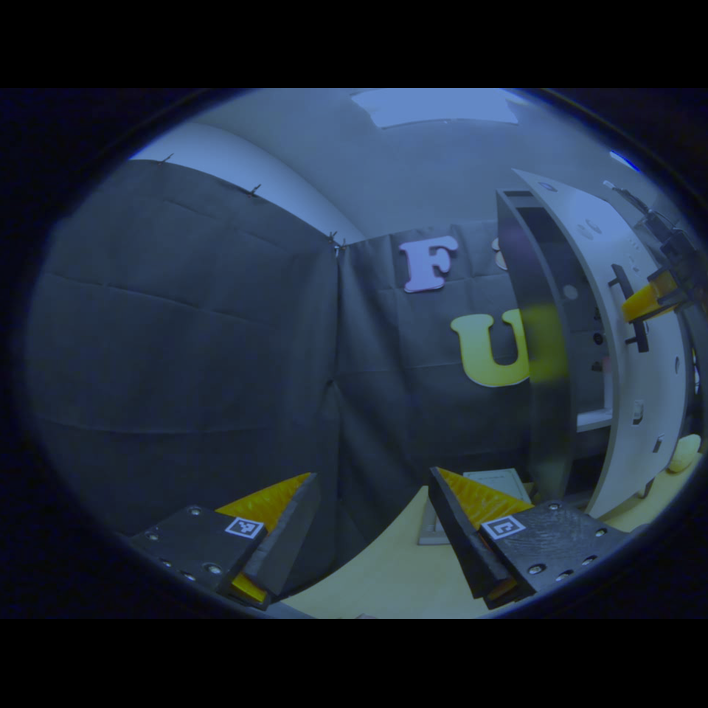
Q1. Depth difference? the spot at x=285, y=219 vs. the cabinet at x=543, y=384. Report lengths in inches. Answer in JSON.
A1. {"estimate_in": 19.7}

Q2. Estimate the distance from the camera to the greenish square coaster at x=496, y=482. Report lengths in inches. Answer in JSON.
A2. {"estimate_in": 19.3}

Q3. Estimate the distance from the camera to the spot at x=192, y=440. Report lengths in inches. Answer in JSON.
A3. {"estimate_in": 18.5}

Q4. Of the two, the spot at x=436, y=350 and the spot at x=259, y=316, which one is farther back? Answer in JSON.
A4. {"estimate": "spot at x=436, y=350"}

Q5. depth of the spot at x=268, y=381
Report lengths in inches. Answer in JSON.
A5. {"estimate_in": 28.9}

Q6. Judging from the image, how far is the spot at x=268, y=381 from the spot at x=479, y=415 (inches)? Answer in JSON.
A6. {"estimate_in": 29.6}

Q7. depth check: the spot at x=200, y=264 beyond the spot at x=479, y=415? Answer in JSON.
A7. {"estimate": false}

